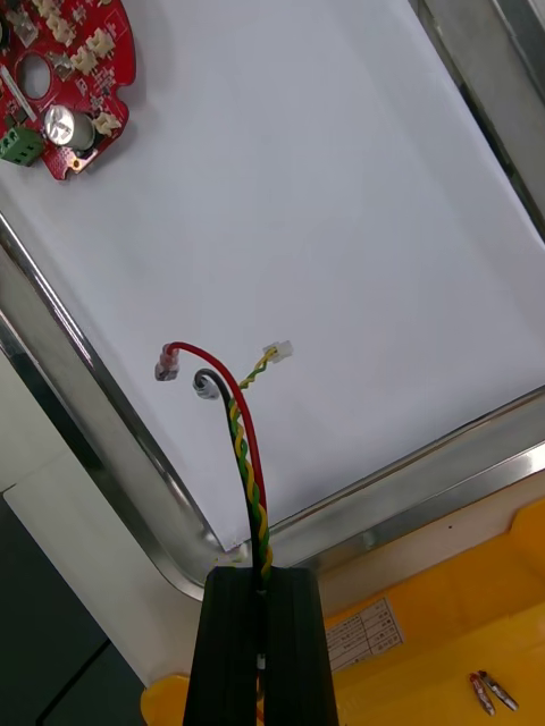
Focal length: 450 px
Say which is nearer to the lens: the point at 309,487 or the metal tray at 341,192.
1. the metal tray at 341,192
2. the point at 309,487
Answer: 1
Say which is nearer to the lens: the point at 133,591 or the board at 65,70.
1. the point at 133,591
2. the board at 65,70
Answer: 2
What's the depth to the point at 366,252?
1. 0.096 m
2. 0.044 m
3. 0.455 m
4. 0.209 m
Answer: 4
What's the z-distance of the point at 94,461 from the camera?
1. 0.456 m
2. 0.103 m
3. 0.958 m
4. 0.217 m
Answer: 4
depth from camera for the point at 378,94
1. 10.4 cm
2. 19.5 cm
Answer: 2
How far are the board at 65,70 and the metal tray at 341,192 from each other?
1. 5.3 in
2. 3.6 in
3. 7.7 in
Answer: 1
